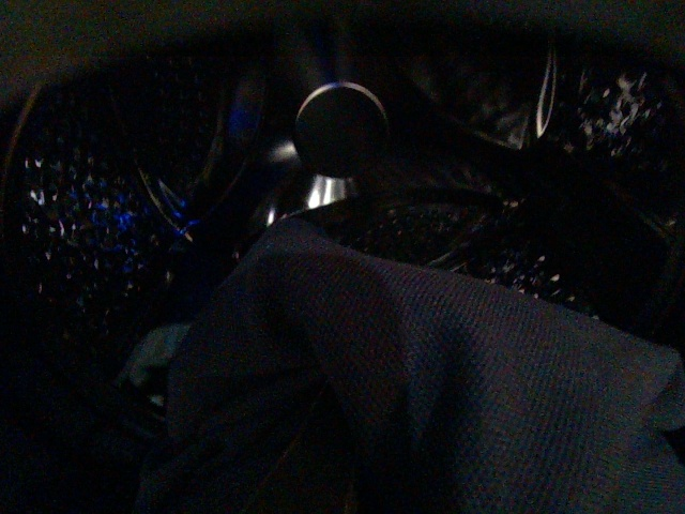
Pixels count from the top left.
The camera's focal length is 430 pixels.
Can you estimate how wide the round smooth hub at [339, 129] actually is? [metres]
0.109 metres

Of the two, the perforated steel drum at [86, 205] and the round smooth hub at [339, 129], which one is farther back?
the round smooth hub

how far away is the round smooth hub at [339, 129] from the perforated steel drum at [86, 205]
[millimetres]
271 millimetres

